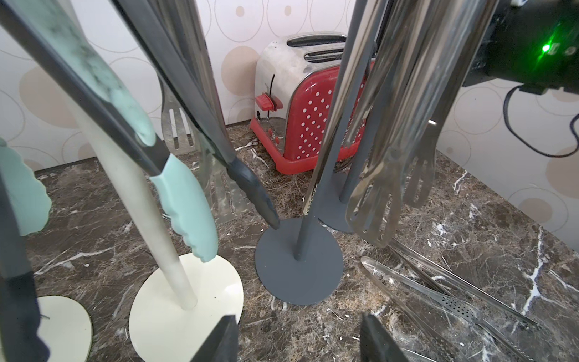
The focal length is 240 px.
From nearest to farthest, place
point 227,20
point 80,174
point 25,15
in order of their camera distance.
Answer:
point 25,15 → point 80,174 → point 227,20

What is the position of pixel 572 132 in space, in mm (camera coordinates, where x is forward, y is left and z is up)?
(446, -546, 87)

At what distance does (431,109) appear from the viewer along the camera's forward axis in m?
0.146

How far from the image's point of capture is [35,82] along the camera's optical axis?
0.408 meters

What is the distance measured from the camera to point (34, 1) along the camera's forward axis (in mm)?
77

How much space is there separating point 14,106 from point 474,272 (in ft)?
2.626

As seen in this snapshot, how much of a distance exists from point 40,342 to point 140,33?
11.9 cm

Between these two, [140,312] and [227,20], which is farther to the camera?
[227,20]

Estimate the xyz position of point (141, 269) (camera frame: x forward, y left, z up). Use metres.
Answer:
(0.346, 0.212, -0.119)

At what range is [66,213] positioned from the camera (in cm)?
39.5

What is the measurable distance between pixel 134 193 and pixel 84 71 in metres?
0.093

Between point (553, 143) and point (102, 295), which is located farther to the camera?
point (553, 143)

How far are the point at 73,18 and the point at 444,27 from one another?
169 mm

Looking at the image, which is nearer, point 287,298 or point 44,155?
point 287,298

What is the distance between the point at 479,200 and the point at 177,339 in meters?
0.600

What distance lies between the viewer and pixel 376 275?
1.201 ft

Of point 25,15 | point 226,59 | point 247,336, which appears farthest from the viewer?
point 226,59

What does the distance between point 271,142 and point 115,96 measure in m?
0.400

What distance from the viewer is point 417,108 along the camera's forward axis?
14.6cm

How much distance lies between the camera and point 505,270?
391 millimetres

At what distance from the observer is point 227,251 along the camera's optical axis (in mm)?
374

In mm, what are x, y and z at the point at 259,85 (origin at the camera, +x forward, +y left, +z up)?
(474, 56, 172)

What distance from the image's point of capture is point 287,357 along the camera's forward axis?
285 millimetres
